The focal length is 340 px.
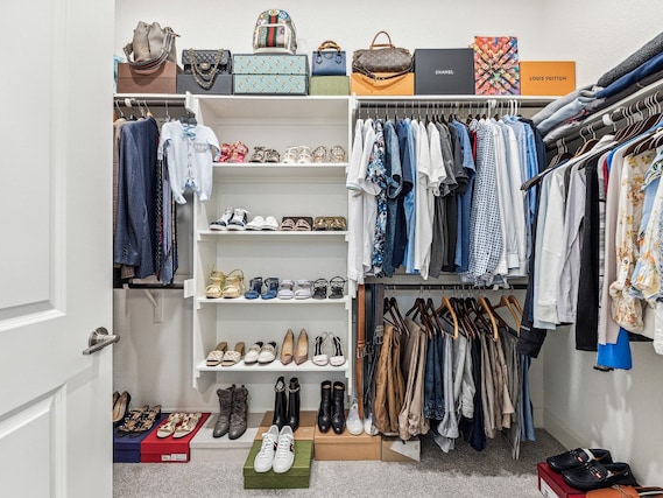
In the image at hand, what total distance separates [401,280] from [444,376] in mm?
635

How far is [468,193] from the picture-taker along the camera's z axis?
167 cm

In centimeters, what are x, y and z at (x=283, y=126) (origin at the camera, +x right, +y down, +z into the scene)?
(-31, -80, 227)

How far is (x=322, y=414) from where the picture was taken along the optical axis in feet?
6.42

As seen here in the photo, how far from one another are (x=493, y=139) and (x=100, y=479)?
1.93 m

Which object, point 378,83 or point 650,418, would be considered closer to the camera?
point 650,418

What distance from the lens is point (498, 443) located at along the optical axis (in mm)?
1908

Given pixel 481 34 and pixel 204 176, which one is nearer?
pixel 204 176

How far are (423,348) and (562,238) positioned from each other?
83cm

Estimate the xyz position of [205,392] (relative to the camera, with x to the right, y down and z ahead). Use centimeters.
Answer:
(-80, 91, 223)

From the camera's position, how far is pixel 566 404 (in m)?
1.93

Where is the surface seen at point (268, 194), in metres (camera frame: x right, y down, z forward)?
(-0.40, -0.35, 2.25)

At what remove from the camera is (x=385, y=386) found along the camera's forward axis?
1.79m

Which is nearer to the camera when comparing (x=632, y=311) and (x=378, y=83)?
(x=632, y=311)

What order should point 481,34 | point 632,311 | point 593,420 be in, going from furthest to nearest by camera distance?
point 481,34, point 593,420, point 632,311

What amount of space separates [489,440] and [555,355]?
0.66 metres

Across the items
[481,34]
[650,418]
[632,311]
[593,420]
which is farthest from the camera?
[481,34]

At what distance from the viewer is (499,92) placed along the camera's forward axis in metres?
1.89

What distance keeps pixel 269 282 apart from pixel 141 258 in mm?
682

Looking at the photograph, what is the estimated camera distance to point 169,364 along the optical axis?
2.25m

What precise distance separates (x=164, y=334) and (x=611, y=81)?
8.73ft

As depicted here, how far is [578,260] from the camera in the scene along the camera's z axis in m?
1.19

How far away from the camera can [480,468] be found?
5.65 ft
